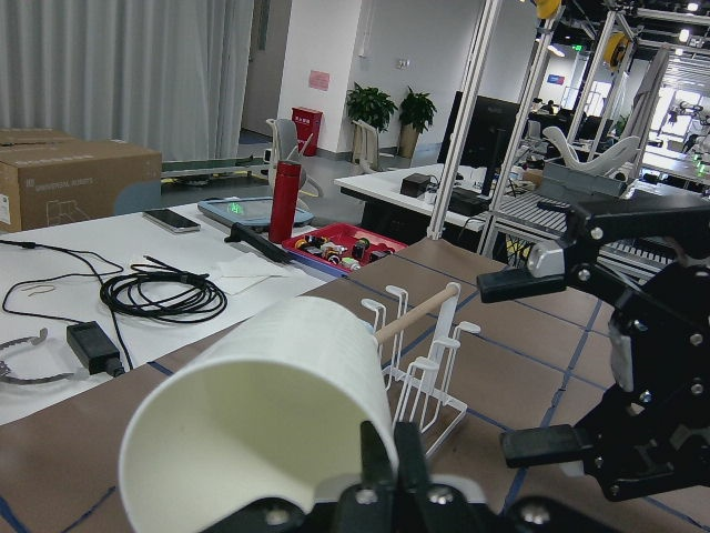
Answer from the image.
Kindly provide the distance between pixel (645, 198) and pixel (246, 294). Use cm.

It's about 94.7 cm.

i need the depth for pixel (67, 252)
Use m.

Looks like 1.114 m.

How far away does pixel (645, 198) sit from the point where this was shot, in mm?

The camera is 221 mm from pixel (645, 198).

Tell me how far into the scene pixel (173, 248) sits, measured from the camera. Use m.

About 1.245 m from the camera.

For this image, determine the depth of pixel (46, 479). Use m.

0.495 m from the camera.

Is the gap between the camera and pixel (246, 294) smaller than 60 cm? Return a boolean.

False

